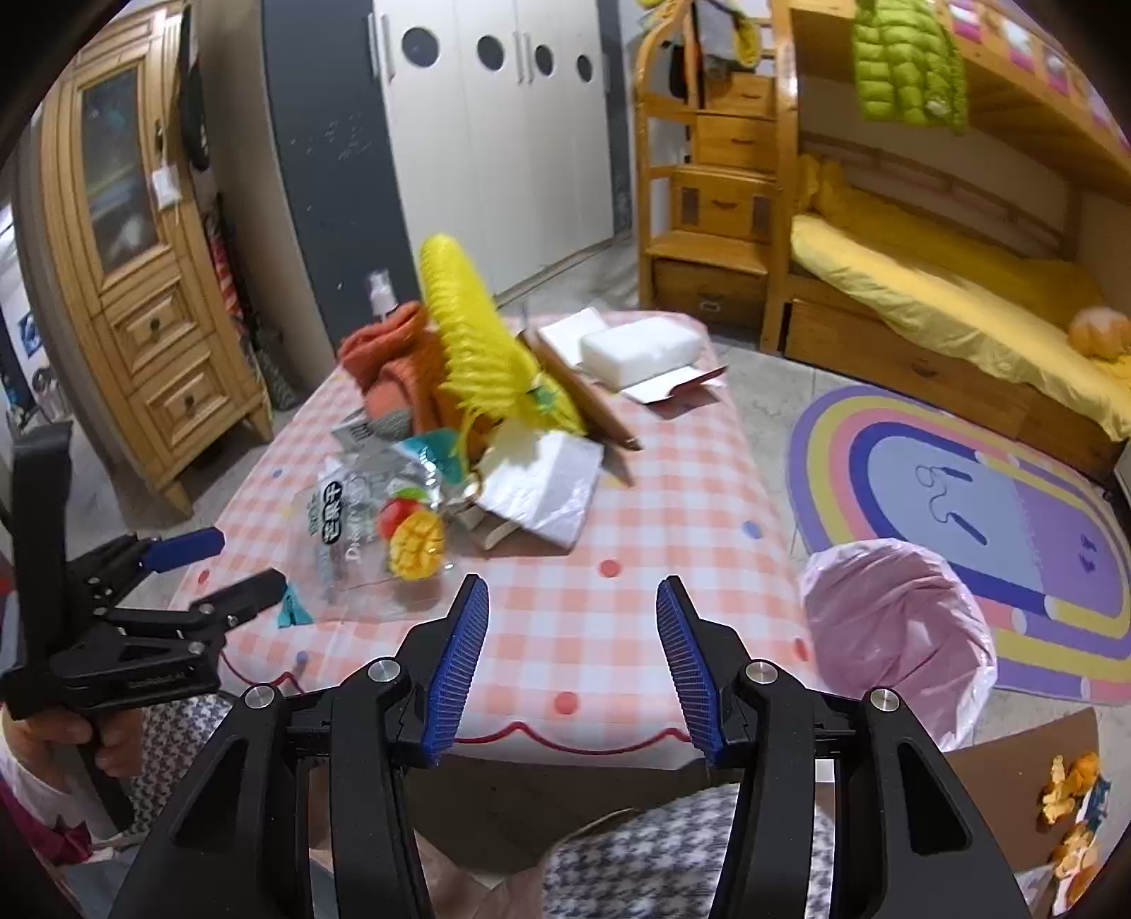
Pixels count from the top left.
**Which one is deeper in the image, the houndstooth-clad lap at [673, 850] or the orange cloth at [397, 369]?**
The orange cloth.

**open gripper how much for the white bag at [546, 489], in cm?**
About 7.0 cm.

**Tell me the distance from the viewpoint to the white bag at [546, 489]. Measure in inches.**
About 10.1 in.

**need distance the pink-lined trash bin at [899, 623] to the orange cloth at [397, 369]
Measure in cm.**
About 59.5 cm.

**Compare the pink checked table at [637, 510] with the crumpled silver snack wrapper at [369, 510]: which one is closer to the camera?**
The crumpled silver snack wrapper.

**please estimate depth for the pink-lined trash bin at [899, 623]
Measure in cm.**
About 40.5 cm.

